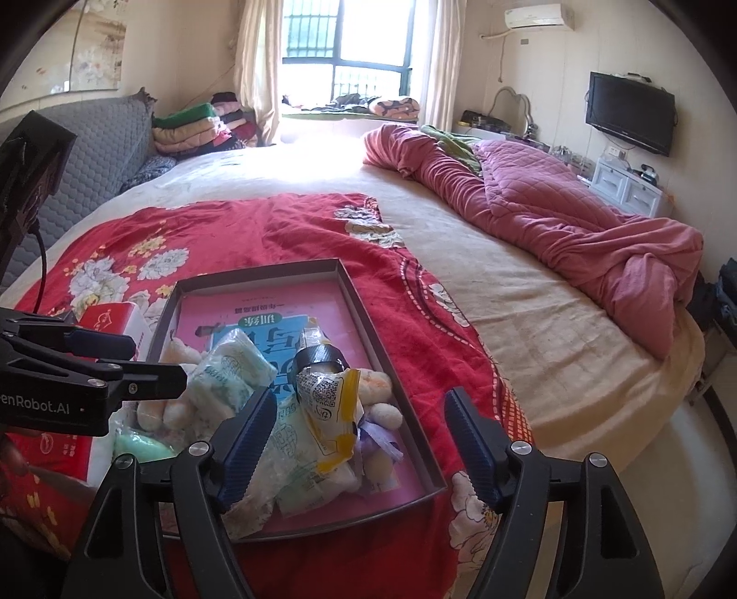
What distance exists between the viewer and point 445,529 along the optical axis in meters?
0.159

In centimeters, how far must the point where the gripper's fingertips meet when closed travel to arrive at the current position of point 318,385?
4.0

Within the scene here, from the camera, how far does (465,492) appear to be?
0.175 m

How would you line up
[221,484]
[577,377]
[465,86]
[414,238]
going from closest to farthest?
[221,484] → [577,377] → [414,238] → [465,86]

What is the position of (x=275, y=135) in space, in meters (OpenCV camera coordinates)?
(-0.790, -1.629, 2.111)

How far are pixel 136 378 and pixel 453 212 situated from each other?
74.1 cm

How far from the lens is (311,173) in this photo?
889mm

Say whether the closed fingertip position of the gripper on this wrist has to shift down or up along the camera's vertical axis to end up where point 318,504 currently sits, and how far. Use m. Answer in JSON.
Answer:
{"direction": "down", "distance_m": 0.085}

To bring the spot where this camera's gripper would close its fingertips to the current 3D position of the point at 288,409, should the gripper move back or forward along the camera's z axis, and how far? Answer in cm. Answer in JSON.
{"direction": "forward", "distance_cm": 5.7}

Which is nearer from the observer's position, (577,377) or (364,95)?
(577,377)

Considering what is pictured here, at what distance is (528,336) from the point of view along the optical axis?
1.062ft

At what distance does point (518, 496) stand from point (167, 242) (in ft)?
2.106

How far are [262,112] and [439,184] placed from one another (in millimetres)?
2220

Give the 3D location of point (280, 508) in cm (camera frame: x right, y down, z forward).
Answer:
(-5.4, 12.6, 14.9)

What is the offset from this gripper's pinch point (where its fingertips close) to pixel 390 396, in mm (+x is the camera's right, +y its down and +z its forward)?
(21, 29, 92)

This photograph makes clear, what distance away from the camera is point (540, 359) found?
295mm

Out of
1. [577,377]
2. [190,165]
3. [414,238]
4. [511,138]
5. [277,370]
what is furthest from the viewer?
[511,138]

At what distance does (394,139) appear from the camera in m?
0.898

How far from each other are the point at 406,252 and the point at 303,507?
405 mm

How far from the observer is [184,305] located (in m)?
0.313

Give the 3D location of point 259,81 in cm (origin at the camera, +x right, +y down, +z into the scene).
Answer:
(-93.8, -210.8, 178.7)

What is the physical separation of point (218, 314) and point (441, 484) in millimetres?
294

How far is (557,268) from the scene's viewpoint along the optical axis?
462 millimetres

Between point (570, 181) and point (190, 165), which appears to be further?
point (190, 165)

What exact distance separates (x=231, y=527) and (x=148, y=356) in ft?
0.598

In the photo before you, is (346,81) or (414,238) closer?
(414,238)

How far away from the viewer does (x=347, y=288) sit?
34.2 cm
